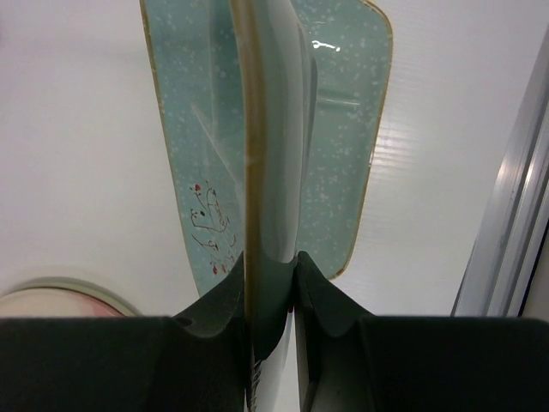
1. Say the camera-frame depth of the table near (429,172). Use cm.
27.6cm
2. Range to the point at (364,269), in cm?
30.1cm
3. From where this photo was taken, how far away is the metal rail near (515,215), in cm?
29.2cm
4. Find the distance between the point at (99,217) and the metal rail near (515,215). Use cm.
37.2cm
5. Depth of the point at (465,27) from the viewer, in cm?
24.8cm
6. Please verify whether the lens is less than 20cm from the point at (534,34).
no
